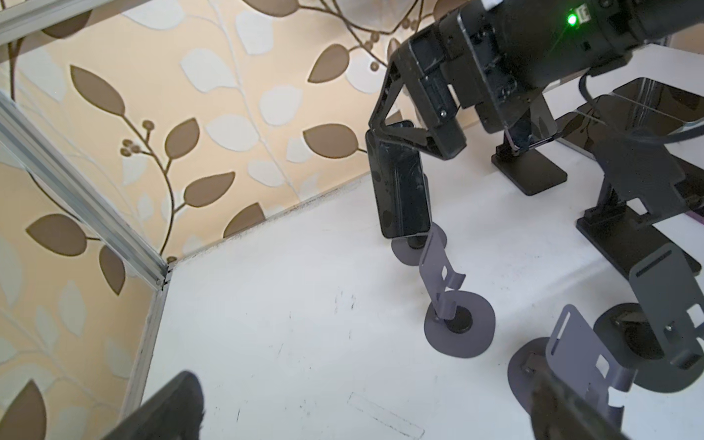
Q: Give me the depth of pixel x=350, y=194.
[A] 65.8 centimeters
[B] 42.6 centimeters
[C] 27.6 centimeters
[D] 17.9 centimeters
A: A
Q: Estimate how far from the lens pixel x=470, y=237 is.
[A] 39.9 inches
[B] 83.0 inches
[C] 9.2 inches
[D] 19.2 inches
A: D
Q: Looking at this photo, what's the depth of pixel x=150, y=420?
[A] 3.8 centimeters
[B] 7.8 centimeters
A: B
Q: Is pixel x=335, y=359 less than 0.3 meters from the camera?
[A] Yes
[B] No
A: B
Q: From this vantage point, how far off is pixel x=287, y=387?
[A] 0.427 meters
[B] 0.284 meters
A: A
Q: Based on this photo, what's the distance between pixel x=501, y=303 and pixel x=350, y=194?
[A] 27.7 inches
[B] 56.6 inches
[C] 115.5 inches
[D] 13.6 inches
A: D
